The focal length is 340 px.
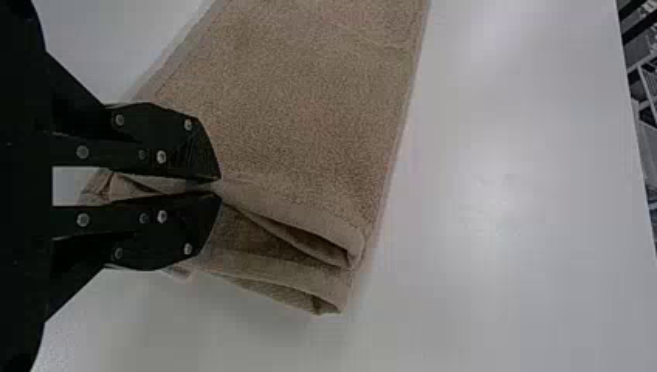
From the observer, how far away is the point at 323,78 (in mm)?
307

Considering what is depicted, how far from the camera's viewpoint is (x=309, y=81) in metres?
0.30

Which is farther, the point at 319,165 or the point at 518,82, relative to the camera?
the point at 518,82

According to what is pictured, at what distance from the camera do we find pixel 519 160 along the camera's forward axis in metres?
0.34

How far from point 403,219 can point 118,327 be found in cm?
20.4

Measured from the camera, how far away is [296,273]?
219 millimetres

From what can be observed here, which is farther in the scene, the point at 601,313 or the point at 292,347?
the point at 601,313

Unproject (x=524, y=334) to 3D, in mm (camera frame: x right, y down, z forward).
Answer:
(147, 115, 257)

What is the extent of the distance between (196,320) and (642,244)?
0.42 metres

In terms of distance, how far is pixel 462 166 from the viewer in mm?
313

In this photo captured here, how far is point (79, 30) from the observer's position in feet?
0.88

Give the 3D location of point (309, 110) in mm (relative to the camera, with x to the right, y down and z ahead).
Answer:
(-21, -63, 287)

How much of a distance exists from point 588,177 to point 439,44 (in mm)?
217

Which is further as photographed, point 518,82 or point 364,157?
point 518,82

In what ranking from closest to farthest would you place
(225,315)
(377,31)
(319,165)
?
(225,315), (319,165), (377,31)

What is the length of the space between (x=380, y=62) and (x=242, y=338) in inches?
10.56

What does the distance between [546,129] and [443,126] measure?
0.14 metres

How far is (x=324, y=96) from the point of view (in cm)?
29.8

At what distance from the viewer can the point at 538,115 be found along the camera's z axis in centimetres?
38.0

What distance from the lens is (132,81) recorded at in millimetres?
268

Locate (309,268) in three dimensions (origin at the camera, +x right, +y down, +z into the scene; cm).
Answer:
(-1.6, 5.6, 22.2)

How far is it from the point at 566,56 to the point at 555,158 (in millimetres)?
192

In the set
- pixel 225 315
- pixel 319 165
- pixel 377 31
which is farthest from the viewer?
pixel 377 31
